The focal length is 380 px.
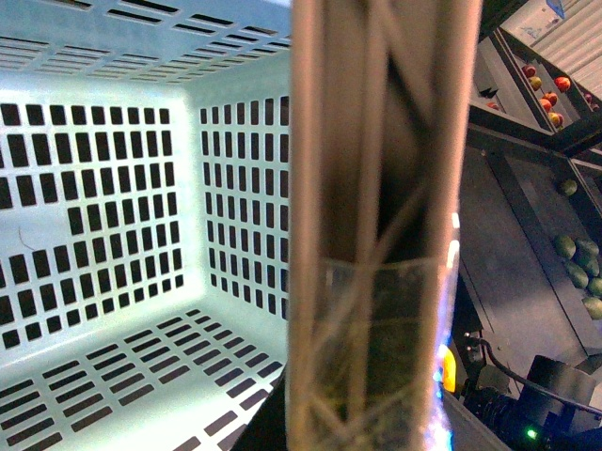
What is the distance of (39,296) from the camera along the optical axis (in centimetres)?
27.5

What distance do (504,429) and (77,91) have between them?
49.8 centimetres

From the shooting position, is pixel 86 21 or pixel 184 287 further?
pixel 184 287

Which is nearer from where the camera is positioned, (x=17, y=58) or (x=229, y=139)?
(x=17, y=58)

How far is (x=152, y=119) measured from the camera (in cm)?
30.7

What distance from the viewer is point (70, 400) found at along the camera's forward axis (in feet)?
0.821

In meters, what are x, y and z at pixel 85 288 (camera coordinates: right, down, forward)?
(-0.172, 0.047, 0.297)

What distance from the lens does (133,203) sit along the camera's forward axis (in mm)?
310

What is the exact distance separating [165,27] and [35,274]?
0.208 m

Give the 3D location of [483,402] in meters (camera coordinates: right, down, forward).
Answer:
(0.208, 0.197, 0.425)

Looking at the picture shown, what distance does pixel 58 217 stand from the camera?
0.891 ft

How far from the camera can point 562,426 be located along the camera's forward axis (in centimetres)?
36.2

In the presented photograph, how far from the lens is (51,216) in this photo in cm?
26.8

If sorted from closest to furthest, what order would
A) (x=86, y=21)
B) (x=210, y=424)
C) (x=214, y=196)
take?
(x=86, y=21)
(x=210, y=424)
(x=214, y=196)

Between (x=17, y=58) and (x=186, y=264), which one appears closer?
(x=17, y=58)

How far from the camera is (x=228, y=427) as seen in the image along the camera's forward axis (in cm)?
23.7

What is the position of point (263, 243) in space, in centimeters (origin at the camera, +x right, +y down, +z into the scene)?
(-3.0, 1.1, 30.5)

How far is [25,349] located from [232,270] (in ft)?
0.542

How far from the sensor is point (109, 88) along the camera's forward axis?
0.912 feet

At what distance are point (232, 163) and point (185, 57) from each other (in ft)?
0.323

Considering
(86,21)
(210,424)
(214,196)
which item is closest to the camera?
(86,21)

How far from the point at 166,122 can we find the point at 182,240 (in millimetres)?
107

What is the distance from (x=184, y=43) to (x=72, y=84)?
121 millimetres
